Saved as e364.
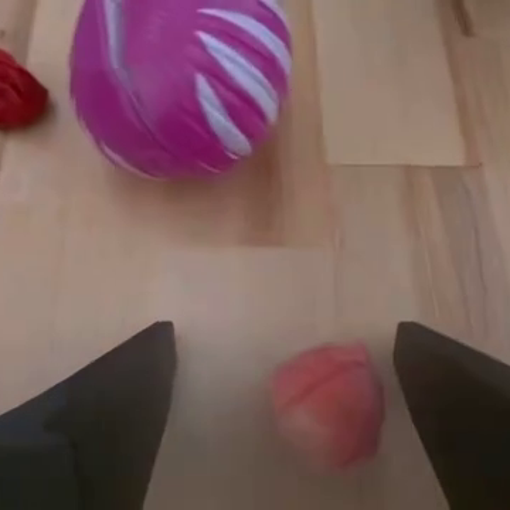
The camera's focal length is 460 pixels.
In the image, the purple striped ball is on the left.
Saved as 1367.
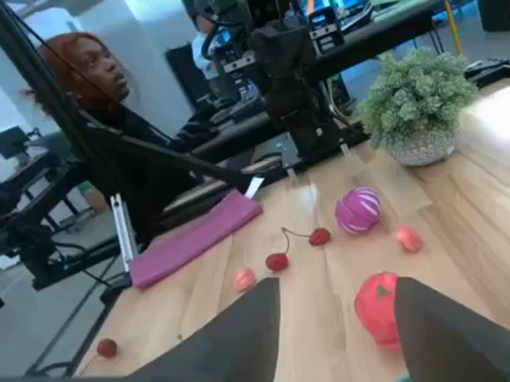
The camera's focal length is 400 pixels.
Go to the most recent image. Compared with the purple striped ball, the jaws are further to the left in the image.
